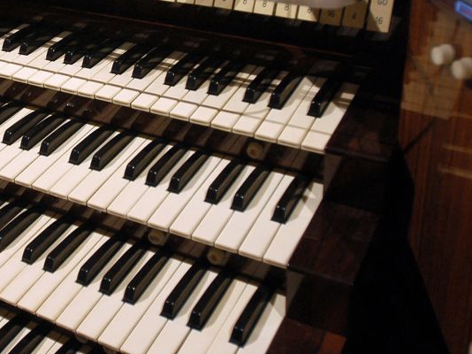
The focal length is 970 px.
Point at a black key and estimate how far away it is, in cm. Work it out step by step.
Pixel: (252, 313)
Opposite edges: (233, 342), (271, 281)
Apparent size = sqrt((271 - 233)^2 + (342 - 281)^2) = 72 px
True size: about 7.7 cm
Depth = focal length * true size / apparent size = 970 * 7.7 / 72 = 103.7 cm
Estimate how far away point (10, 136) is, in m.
1.258
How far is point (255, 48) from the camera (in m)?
1.208
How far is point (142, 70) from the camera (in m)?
1.226
